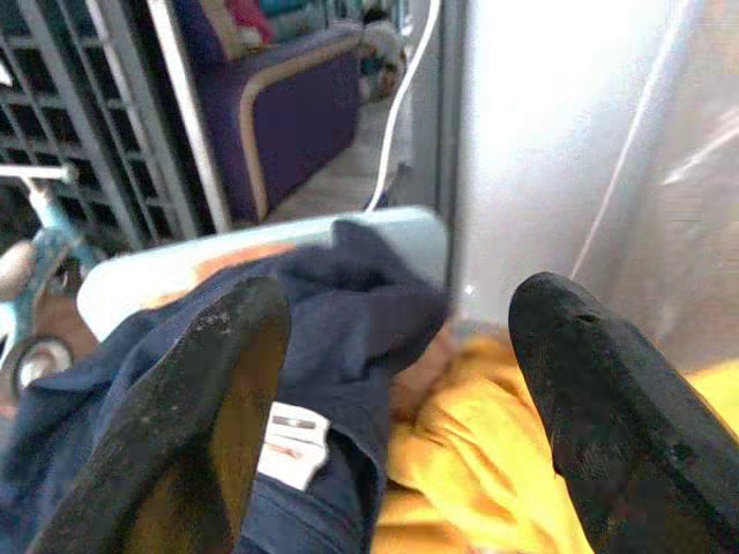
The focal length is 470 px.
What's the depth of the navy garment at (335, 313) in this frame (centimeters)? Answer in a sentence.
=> That's 25.0 cm.
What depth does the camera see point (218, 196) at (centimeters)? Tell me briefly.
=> Looks like 126.9 cm.
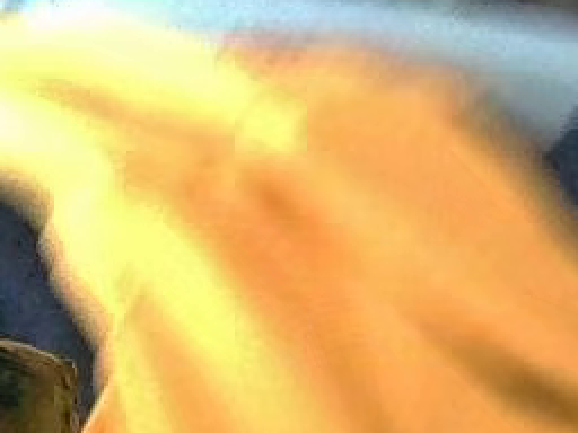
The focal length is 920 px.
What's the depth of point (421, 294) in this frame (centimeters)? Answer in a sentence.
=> That's 19.1 cm.
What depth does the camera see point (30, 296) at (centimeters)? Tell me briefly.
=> Looks like 22.0 cm.
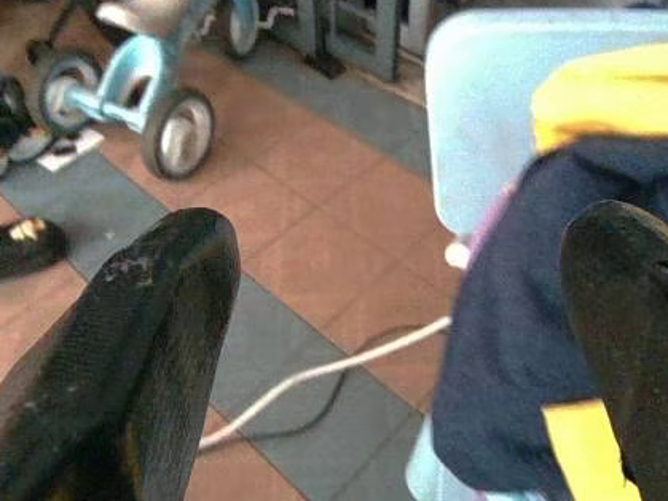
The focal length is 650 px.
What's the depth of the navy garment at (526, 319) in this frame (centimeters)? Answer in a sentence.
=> That's 21.8 cm.
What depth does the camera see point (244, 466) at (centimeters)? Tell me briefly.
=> Looks like 87.9 cm.
